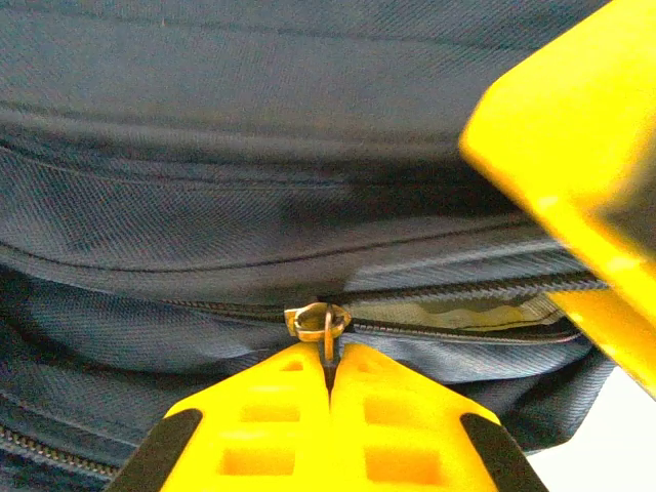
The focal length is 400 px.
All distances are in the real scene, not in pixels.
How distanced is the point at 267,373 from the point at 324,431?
20 millimetres

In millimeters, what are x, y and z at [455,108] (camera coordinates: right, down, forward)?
(25, -26, 76)

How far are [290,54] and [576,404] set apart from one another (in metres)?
0.123

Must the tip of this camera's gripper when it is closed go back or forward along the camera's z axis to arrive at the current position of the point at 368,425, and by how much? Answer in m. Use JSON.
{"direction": "back", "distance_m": 0.034}

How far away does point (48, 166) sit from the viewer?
0.275 feet

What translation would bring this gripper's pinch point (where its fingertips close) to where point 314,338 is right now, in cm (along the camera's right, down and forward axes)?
(-0.4, -0.9, -0.8)

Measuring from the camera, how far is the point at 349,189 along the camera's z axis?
83mm

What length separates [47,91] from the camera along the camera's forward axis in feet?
0.256

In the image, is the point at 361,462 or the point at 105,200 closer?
the point at 361,462

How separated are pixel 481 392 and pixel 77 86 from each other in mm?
129

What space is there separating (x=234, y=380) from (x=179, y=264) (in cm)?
2.7

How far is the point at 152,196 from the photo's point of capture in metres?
0.083

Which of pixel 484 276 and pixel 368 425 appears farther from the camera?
pixel 484 276

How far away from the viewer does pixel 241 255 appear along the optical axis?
84 mm

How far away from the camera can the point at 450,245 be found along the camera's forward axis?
0.080m

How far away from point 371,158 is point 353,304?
3.4 cm

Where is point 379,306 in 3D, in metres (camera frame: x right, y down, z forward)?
(0.013, 0.015, 0.098)

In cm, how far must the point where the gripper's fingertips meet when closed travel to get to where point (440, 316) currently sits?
3.1

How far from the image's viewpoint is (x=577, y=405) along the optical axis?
11.6cm

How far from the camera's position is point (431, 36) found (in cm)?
8.4

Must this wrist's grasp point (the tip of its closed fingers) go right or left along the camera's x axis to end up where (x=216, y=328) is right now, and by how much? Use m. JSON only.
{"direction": "left", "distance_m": 0.027}

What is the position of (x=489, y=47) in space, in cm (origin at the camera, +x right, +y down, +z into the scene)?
(3.4, -4.1, 8.3)

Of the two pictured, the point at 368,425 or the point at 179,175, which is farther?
the point at 179,175

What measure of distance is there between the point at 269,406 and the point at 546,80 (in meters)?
0.068

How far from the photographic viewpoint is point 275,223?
84mm
